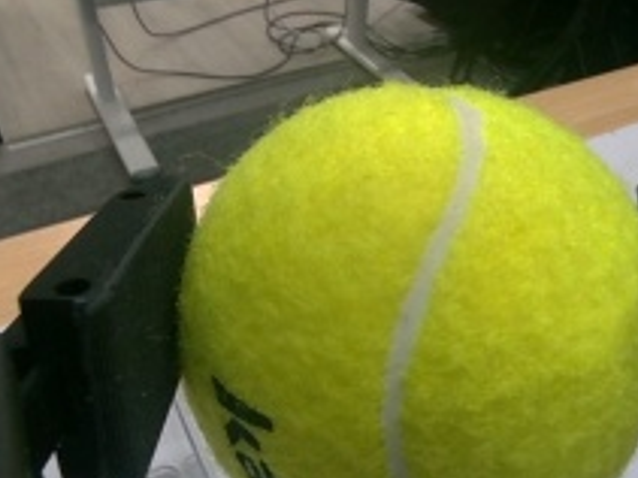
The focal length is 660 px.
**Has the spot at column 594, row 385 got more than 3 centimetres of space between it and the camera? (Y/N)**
Y.

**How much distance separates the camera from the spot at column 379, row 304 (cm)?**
I'd say 7.2 centimetres.

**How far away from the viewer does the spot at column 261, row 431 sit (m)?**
0.082 metres.

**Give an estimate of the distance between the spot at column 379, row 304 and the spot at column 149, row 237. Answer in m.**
0.035 metres

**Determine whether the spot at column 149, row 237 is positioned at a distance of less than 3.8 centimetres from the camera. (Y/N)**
N.

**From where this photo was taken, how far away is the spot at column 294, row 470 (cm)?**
8.1 centimetres.

